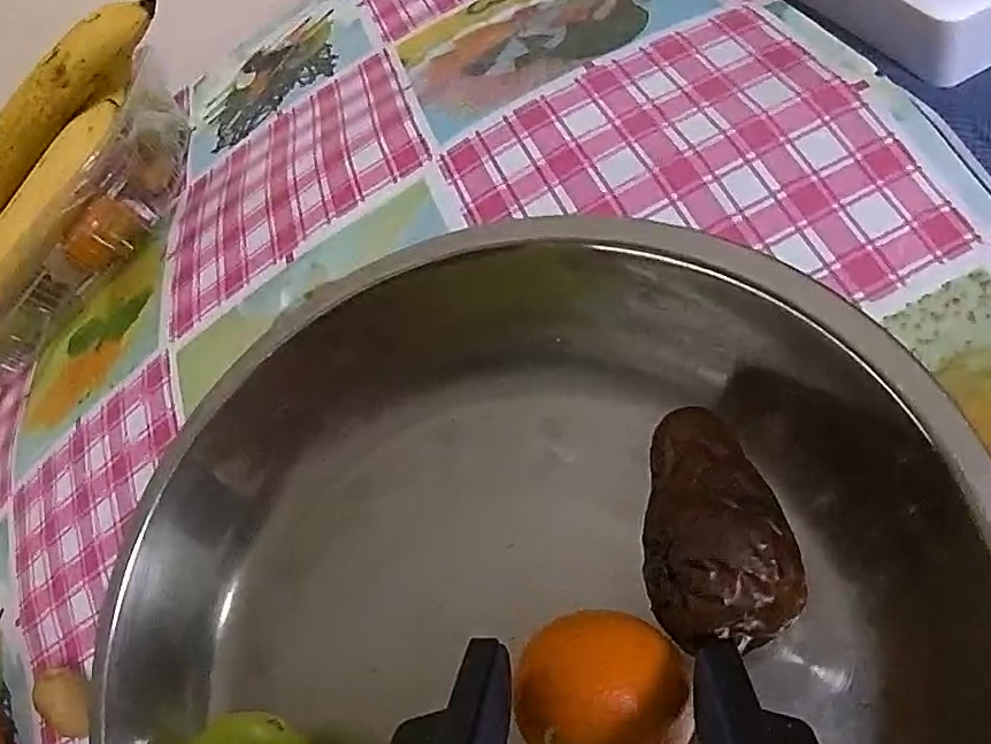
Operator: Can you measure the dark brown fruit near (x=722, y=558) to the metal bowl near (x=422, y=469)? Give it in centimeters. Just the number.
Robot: 9.3
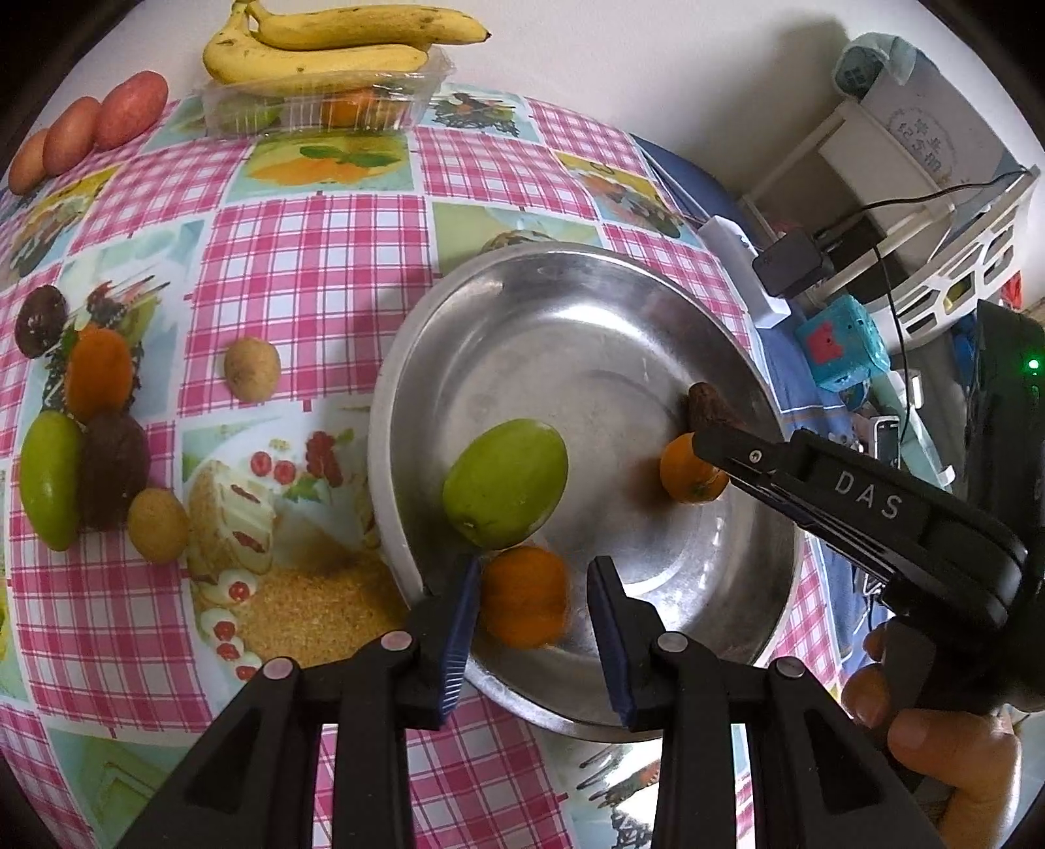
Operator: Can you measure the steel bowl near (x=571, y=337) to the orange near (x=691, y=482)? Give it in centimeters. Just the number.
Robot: 9.5
